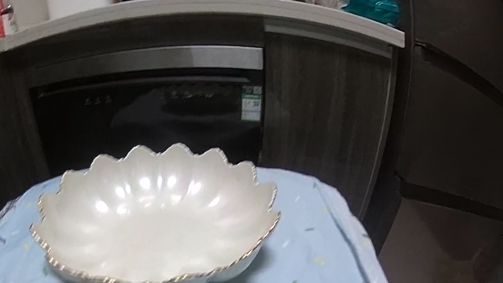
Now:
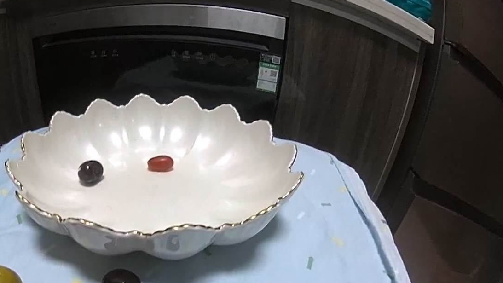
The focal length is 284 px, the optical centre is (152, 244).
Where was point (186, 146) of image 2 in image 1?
[181, 192]
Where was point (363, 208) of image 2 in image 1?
[344, 227]
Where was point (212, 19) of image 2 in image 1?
[196, 57]
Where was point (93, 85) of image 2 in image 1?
[90, 128]
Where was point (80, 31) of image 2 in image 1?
[73, 79]
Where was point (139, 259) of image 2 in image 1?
out of view
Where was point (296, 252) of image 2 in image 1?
[282, 278]
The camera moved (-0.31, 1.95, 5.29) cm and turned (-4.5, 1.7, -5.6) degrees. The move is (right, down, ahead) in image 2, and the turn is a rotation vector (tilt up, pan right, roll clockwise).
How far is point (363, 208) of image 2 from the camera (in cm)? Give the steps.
Same point in image 1: (344, 227)
Lens distortion: too large to triangulate
Estimated depth ≈ 27.4 cm
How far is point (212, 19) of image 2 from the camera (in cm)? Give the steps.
Same point in image 1: (196, 57)
Lens distortion: too large to triangulate
Estimated depth ≈ 41.2 cm
